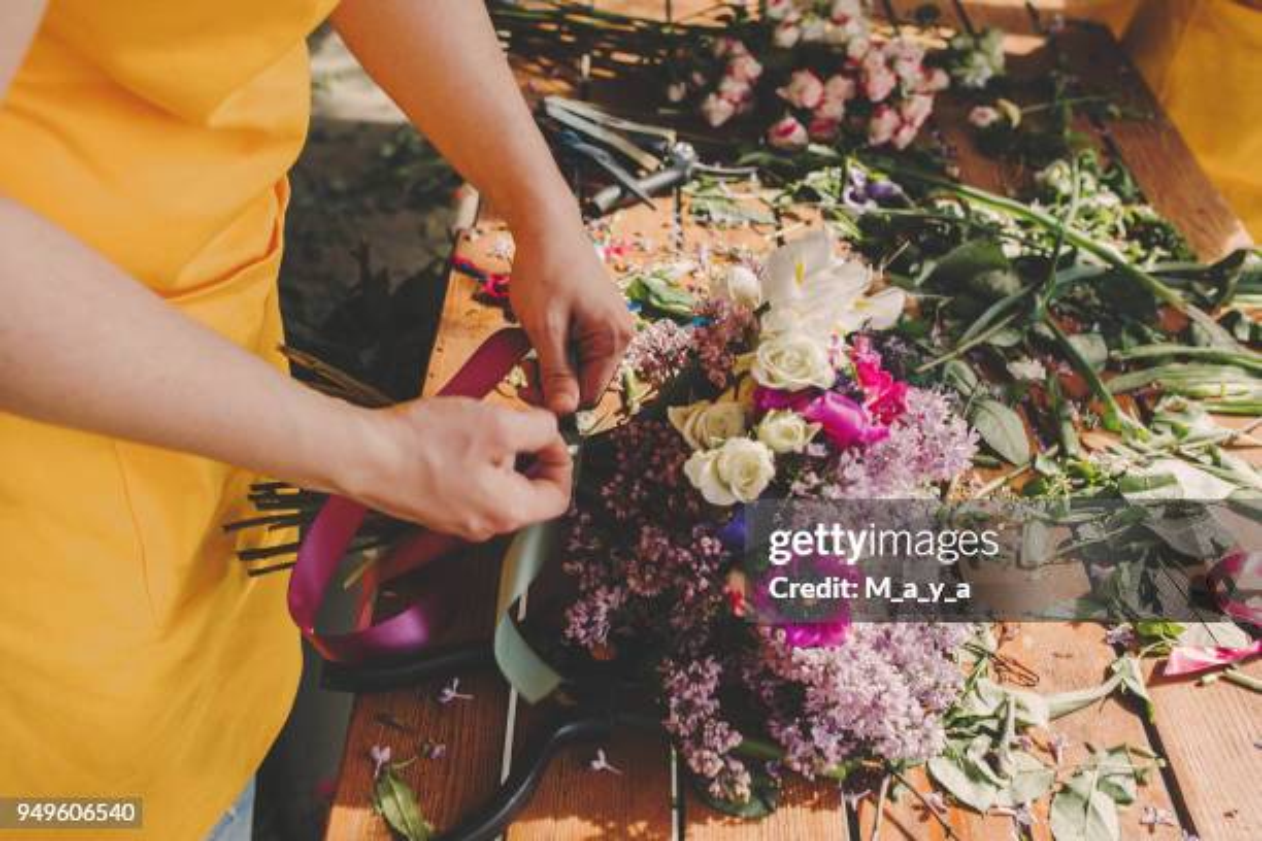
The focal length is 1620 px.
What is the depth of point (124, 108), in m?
0.873
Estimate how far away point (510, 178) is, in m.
1.033
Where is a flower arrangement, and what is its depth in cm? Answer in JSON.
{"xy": [687, 522], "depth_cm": 99.4}
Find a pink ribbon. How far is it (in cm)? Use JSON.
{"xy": [401, 555], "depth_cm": 101.1}
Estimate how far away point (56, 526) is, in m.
0.913
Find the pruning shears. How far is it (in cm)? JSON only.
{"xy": [627, 153], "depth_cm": 138.2}
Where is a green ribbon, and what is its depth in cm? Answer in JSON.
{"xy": [508, 596], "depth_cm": 94.7}
